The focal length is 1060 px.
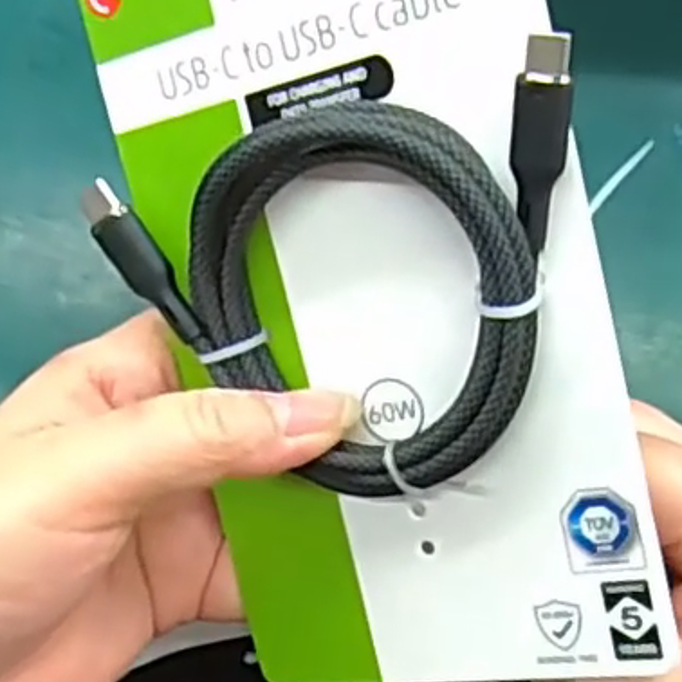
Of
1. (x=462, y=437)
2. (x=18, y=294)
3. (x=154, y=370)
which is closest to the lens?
(x=462, y=437)

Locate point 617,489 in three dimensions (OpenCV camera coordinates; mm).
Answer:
(56, 30, 212)

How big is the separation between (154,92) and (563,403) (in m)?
0.11

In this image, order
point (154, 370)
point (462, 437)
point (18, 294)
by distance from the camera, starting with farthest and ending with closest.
point (18, 294) → point (154, 370) → point (462, 437)

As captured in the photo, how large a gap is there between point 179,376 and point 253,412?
0.03 meters

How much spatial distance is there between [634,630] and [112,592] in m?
0.12

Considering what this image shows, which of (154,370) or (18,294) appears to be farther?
(18,294)

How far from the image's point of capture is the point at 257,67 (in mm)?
227

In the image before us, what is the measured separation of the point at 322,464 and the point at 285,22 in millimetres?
93

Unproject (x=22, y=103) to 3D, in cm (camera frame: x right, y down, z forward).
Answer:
(-9.2, -6.8, 31.0)

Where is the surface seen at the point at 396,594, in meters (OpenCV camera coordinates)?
(0.012, 0.057, 0.238)

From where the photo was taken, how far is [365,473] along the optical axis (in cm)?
22.3

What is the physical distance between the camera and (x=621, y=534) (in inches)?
8.43

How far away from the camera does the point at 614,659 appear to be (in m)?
0.22

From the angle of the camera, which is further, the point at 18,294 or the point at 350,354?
the point at 18,294

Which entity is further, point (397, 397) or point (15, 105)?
point (15, 105)

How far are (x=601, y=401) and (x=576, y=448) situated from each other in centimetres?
1.1

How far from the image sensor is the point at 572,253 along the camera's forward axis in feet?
0.68

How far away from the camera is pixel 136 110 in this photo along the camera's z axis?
9.42 inches

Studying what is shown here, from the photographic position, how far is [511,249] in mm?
202

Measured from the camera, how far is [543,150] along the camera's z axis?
20.1 centimetres

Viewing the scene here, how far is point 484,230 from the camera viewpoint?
202 mm

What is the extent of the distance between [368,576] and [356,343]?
0.176 ft
